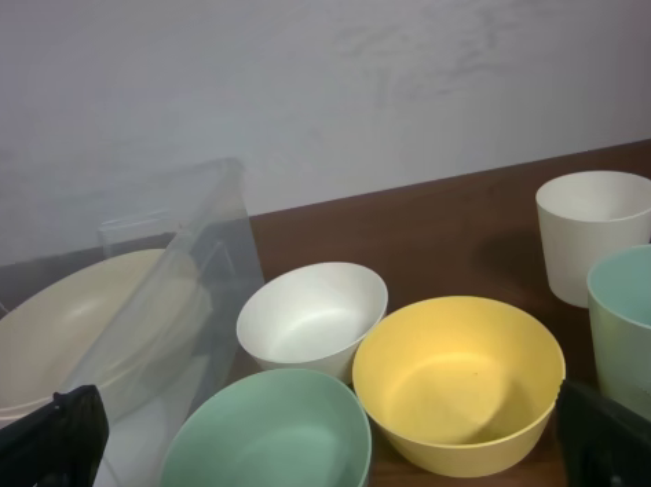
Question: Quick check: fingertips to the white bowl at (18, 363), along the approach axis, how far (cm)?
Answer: 24.1 cm

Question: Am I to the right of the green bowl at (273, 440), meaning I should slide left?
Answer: yes

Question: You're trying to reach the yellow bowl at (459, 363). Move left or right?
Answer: right

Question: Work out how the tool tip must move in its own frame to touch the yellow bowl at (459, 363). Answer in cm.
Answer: 9.8 cm to the right, then 13.6 cm down, then 18.2 cm forward

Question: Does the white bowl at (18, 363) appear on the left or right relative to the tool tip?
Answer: left

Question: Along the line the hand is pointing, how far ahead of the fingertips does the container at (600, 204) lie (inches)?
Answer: 10.0 in

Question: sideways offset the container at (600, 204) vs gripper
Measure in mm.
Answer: 215 mm to the right

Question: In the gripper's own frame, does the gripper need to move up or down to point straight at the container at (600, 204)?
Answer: down

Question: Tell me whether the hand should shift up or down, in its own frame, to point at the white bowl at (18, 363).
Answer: down

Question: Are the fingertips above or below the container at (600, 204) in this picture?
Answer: below

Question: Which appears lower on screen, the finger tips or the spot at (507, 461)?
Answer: the spot at (507, 461)

